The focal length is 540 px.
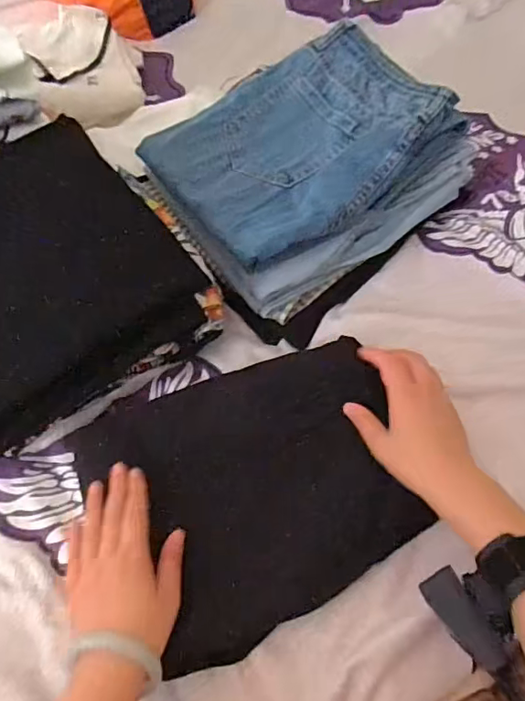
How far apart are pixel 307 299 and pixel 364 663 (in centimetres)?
34.7

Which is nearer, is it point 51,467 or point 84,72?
point 51,467

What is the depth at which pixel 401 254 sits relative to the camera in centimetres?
63.2

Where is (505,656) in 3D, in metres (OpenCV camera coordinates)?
(0.162, 0.204, 0.358)

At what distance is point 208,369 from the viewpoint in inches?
22.29

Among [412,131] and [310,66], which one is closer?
[412,131]

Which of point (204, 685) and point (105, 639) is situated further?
point (204, 685)

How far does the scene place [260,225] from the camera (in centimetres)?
53.5

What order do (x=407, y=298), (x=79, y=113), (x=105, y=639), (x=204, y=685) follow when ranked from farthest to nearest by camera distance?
(x=79, y=113) > (x=407, y=298) > (x=204, y=685) > (x=105, y=639)

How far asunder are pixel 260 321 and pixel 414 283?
177 millimetres

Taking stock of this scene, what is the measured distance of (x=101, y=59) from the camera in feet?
2.541

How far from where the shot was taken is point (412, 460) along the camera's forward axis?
0.429 meters

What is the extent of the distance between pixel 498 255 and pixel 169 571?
0.485 metres

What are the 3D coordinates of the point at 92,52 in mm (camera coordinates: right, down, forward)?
(-244, -429, 774)

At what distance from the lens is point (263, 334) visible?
1.916ft

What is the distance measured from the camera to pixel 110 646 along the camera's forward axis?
1.244ft

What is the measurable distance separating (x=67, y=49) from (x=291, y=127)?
0.396 m

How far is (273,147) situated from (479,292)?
0.896 feet

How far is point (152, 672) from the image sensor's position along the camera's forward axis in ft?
1.235

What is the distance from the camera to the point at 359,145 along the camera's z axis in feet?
1.868

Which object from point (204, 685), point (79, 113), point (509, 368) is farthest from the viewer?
point (79, 113)

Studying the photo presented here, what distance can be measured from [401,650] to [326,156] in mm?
471

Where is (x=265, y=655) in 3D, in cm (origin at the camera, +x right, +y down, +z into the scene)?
(0.3, 24.7, 43.5)
